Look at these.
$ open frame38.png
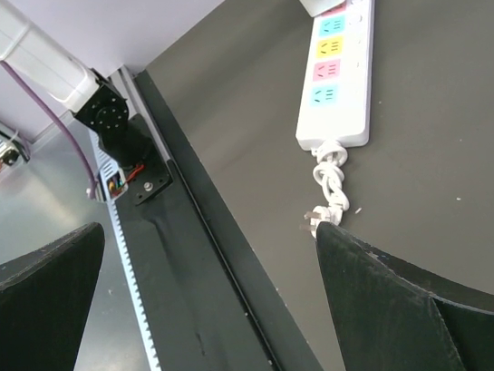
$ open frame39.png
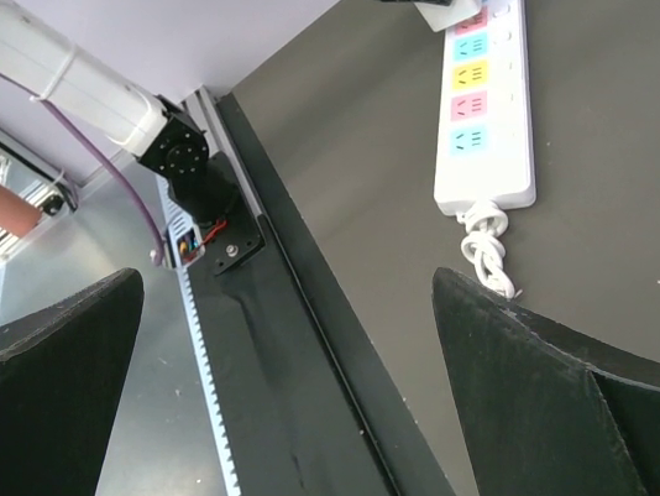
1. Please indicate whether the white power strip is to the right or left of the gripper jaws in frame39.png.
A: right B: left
A
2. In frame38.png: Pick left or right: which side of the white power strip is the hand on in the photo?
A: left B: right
A
